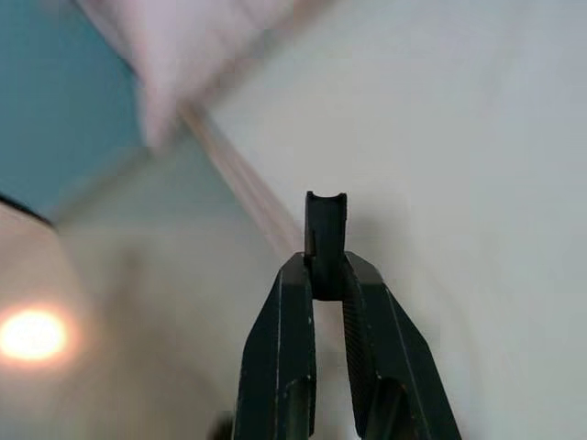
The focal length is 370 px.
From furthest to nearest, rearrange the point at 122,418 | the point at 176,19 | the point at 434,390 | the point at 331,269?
the point at 122,418 → the point at 176,19 → the point at 331,269 → the point at 434,390

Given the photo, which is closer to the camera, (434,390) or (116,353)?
(434,390)

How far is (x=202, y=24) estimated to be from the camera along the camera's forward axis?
382mm

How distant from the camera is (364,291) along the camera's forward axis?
0.083 metres

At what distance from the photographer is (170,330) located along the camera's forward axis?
2.614 feet

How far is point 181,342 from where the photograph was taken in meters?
0.786

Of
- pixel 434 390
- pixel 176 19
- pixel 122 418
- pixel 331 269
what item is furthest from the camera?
pixel 122 418

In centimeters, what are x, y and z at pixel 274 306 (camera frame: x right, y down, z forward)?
(-0.4, 2.0, 8.0)

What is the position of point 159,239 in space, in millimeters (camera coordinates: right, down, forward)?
(-322, 57, 888)

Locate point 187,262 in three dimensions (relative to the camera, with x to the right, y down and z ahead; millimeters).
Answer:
(-242, 107, 847)

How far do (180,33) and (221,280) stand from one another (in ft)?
1.803

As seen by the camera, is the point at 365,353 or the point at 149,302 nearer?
the point at 365,353

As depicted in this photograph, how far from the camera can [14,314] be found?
0.875 m

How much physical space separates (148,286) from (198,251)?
0.449 feet

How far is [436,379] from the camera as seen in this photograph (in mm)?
68

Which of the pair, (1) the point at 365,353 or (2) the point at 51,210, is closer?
(1) the point at 365,353

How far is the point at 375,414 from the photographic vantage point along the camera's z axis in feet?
0.231

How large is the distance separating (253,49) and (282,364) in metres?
0.396

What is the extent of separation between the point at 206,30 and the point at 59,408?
817 mm

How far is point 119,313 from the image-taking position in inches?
32.55

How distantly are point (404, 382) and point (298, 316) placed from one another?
0.92 inches

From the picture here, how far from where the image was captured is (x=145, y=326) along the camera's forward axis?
0.806 meters

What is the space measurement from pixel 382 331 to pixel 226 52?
1.327 ft
